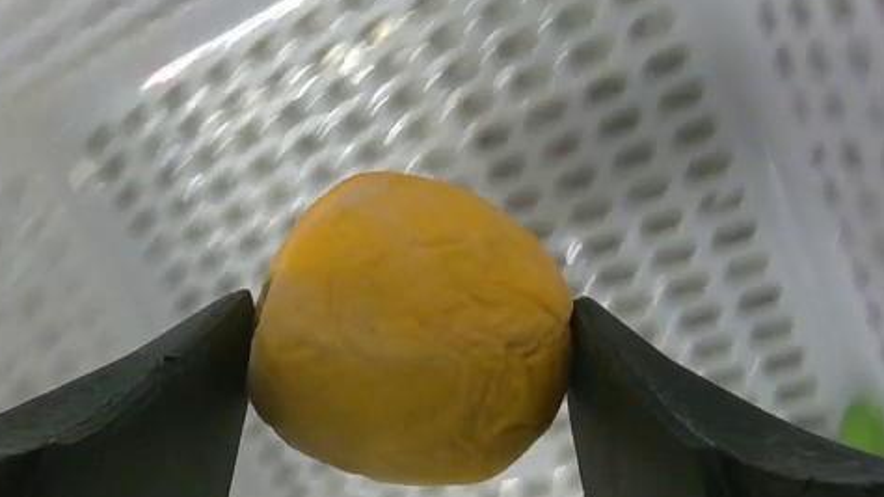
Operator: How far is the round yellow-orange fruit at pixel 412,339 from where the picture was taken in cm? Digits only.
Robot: 11.5
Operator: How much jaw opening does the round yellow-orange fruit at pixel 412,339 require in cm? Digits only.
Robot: 5.3
